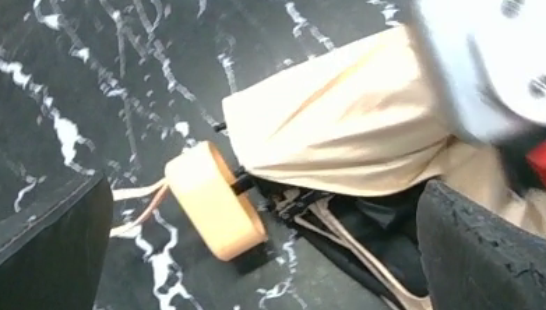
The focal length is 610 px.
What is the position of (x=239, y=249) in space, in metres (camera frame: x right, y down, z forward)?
(-0.015, 0.043, 0.278)

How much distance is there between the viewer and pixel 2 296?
0.093m

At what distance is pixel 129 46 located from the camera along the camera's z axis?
1.175 ft

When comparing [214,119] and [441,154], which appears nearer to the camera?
[441,154]

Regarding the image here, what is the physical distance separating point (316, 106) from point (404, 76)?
0.039m

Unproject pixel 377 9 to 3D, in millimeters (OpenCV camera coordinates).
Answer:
(60, -83, 341)

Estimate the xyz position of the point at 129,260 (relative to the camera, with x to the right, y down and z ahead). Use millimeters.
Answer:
(-75, 55, 319)

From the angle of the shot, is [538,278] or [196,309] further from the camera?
[196,309]

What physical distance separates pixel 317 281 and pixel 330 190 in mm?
59

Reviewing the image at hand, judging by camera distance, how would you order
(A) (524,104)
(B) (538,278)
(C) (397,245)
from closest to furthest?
(B) (538,278), (A) (524,104), (C) (397,245)

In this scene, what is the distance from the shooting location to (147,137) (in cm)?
33.8

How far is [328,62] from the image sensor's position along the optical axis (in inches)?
10.47

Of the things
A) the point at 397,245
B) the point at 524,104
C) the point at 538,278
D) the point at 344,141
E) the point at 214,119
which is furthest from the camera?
the point at 214,119

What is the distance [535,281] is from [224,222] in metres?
0.195

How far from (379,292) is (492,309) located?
0.197 metres

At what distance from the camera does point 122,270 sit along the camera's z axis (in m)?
0.318

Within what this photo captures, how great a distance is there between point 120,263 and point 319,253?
0.340 feet

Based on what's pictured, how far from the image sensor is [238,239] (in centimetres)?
27.4

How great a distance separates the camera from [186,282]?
12.25 inches

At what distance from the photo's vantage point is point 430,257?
0.140 metres

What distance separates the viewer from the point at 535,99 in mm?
137

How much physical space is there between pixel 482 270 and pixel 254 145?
0.529 feet

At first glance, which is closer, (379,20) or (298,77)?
(298,77)
